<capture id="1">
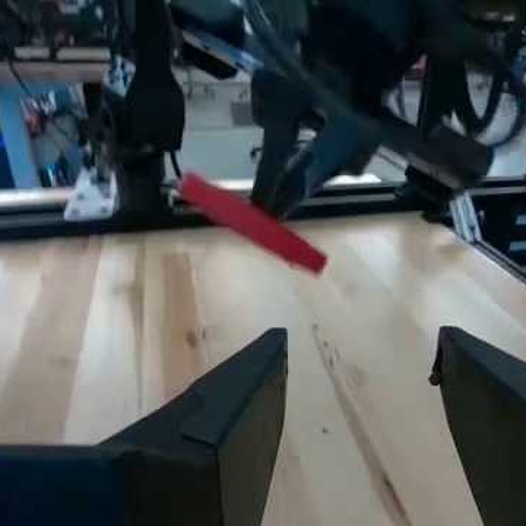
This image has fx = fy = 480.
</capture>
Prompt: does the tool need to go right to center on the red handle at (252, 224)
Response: No.

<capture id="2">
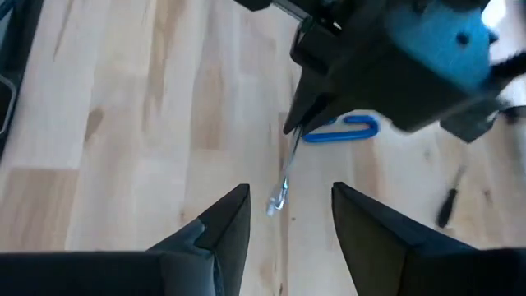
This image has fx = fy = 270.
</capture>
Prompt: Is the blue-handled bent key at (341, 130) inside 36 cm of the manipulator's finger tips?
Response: Yes.

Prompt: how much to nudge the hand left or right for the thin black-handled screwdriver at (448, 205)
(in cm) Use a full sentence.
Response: The horizontal offset in the image from the tool tip to the thin black-handled screwdriver at (448, 205) is 20.8 cm to the right.

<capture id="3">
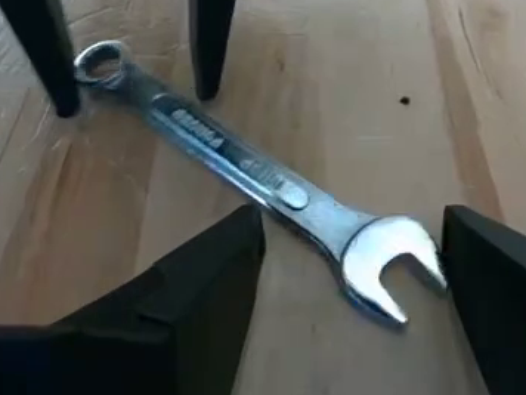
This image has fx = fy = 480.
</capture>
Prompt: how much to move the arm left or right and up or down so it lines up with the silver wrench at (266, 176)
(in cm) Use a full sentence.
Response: To face the silver wrench at (266, 176) head-on, the hand should translate 2.1 cm to the left and 0.9 cm up.

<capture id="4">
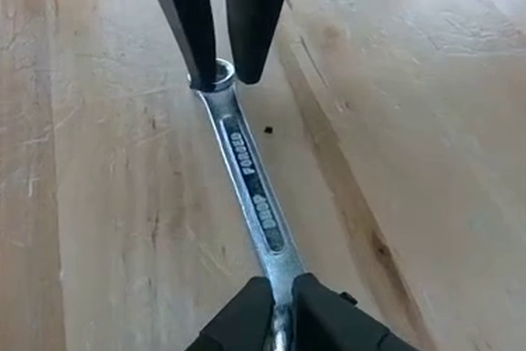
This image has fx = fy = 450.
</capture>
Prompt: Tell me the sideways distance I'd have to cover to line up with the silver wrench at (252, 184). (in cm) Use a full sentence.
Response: The lateral offset of the silver wrench at (252, 184) from the gripper fingertips is 0.8 cm to the left.

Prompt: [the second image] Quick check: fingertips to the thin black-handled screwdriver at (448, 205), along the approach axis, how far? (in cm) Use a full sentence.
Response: The gripper's remaining advance to be level with the thin black-handled screwdriver at (448, 205) is 18.0 cm.

